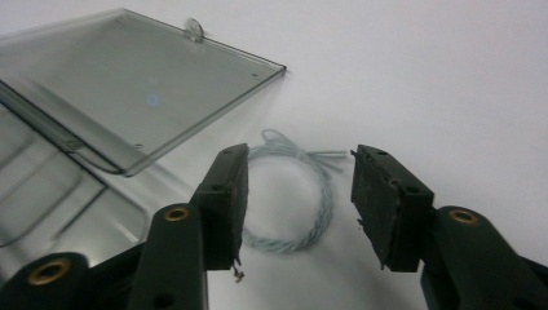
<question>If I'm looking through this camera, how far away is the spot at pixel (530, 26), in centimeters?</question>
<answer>18.9 centimeters</answer>
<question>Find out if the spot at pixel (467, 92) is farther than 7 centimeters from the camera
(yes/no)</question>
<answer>yes</answer>
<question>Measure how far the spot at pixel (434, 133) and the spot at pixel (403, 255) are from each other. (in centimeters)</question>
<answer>10.4 centimeters</answer>
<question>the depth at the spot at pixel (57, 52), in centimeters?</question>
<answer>24.3 centimeters</answer>
